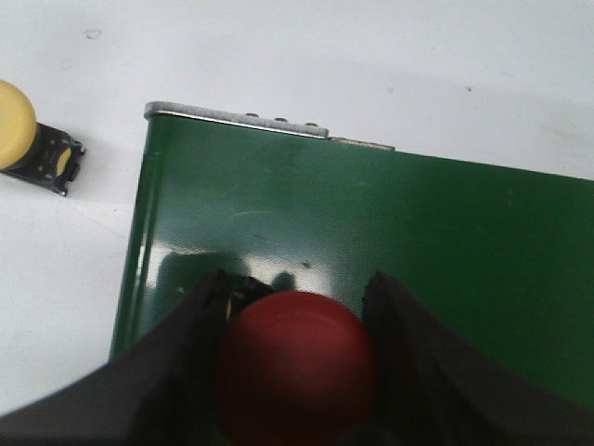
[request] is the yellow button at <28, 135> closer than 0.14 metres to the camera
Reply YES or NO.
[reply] NO
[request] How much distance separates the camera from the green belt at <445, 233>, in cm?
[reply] It's about 21 centimetres away.
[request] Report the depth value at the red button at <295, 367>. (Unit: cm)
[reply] Close to 10 centimetres.
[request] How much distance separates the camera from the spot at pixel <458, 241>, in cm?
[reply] About 21 centimetres from the camera.
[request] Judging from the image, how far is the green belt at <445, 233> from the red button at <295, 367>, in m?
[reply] They're about 0.13 metres apart.
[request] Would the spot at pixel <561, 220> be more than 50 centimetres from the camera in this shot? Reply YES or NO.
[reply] NO
